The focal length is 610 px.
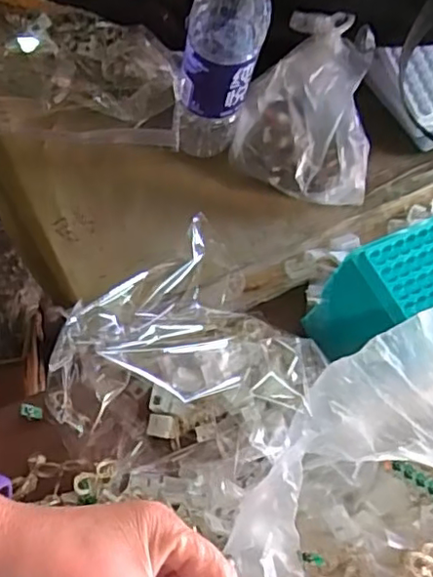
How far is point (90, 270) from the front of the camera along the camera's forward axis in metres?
0.58

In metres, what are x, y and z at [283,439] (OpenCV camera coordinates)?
(0.045, 0.107, 0.441)

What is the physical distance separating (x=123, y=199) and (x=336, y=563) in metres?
0.37

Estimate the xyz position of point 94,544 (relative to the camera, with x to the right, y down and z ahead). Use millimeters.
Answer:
(-53, 111, 257)

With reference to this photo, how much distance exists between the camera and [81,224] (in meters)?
0.59

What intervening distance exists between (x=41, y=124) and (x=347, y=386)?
0.33 meters

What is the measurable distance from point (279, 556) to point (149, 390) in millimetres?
179

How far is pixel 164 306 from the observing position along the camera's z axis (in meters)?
0.56

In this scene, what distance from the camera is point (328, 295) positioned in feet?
1.87

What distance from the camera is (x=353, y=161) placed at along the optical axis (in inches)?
24.76

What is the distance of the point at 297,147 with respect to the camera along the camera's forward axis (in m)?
0.63

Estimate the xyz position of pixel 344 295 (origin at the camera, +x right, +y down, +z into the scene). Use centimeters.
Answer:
(10.7, 0.7, 54.8)

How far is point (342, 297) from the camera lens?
550 mm

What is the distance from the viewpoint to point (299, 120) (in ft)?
2.13

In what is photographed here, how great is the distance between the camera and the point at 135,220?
601 mm

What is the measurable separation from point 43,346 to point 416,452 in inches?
28.99
